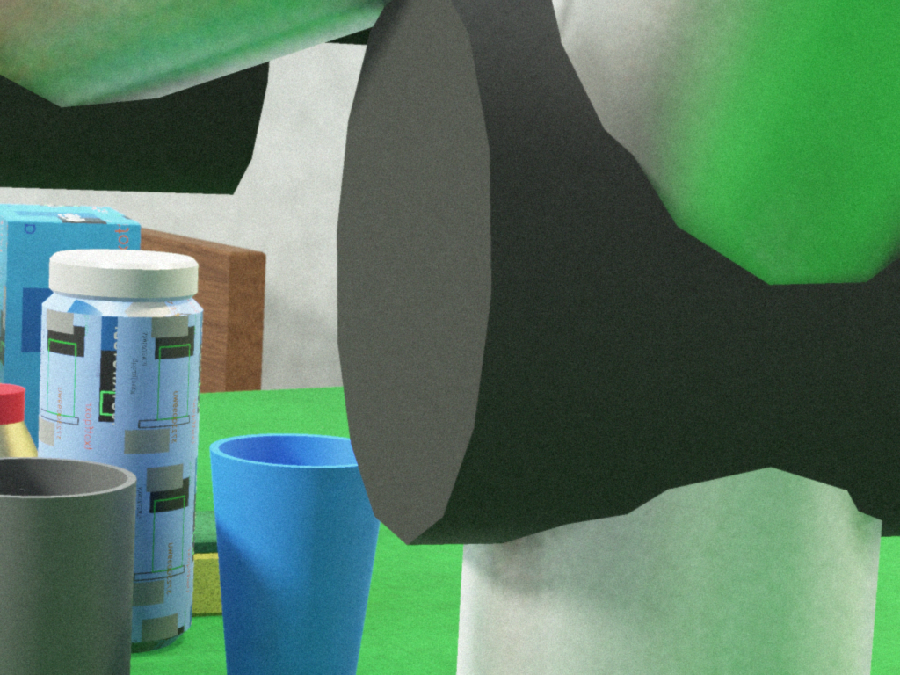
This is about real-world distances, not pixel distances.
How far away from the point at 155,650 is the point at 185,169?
1.274 ft

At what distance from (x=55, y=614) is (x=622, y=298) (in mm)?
434

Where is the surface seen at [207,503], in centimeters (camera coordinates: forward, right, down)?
(110.5, -12.8, 8.7)

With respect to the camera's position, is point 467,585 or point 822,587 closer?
point 822,587

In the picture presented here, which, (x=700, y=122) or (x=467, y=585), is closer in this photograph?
(x=700, y=122)

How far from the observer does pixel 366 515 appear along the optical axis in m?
0.755

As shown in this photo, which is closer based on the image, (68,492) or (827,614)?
(827,614)

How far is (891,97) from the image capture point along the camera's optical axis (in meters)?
0.310

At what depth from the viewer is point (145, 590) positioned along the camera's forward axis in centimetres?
81.2

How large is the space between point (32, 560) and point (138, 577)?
0.102m

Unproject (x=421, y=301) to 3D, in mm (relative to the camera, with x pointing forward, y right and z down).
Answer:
(357, -5, -6)

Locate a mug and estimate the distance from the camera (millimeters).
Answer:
(66, 567), 716 millimeters

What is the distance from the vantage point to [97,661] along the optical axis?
0.729 metres

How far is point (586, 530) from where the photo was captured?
35.6 cm

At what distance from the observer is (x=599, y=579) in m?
0.356

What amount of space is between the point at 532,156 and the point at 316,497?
43.0 centimetres

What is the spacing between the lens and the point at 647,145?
12.85 inches

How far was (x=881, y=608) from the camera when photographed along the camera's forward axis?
95.2 cm
